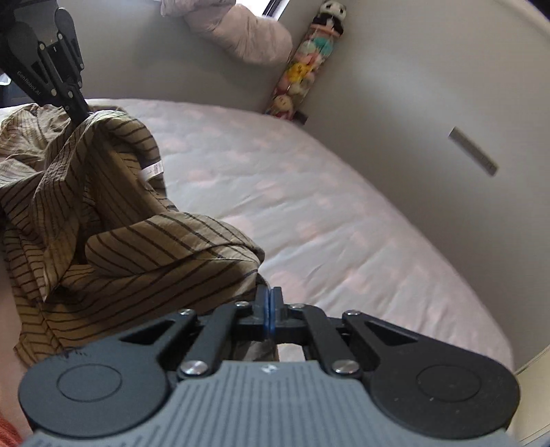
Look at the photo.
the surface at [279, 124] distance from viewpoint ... 115 cm.
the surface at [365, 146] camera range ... 178 cm.
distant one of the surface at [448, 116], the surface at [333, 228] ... The surface at [448, 116].
